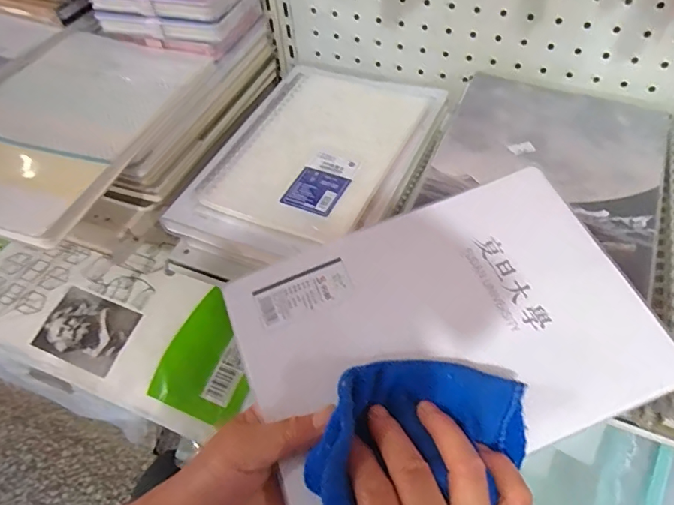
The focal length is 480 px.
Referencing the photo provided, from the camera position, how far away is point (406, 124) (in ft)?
1.534

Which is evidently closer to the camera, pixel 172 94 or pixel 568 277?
pixel 568 277

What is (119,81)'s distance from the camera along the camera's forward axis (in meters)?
0.499

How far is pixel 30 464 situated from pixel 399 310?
1114mm

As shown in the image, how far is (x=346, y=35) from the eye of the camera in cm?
53.9

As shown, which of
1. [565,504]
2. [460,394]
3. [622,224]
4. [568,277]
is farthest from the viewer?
[565,504]

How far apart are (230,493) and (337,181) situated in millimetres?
257

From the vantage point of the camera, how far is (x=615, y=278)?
0.311 metres

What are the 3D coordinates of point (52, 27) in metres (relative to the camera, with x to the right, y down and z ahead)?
(-0.301, -0.239, 0.523)

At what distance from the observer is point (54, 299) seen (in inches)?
23.86

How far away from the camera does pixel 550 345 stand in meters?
0.301

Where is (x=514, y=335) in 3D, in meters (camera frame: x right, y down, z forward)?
(0.114, 0.054, 0.308)

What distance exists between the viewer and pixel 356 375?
11.68 inches

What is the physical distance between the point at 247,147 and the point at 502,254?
262 millimetres

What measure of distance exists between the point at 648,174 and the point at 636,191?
0.023 metres

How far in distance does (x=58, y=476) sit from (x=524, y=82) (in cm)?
118.2

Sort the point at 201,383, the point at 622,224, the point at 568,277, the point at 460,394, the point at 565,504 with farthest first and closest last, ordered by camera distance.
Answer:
the point at 201,383, the point at 565,504, the point at 622,224, the point at 568,277, the point at 460,394

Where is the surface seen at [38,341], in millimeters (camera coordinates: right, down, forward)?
(-357, 107, 586)

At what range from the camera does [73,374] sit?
0.571 meters

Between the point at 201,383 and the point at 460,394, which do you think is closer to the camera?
the point at 460,394

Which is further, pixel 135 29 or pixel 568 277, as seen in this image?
pixel 135 29

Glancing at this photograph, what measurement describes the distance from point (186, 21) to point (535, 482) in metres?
0.581

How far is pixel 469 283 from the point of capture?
0.328m
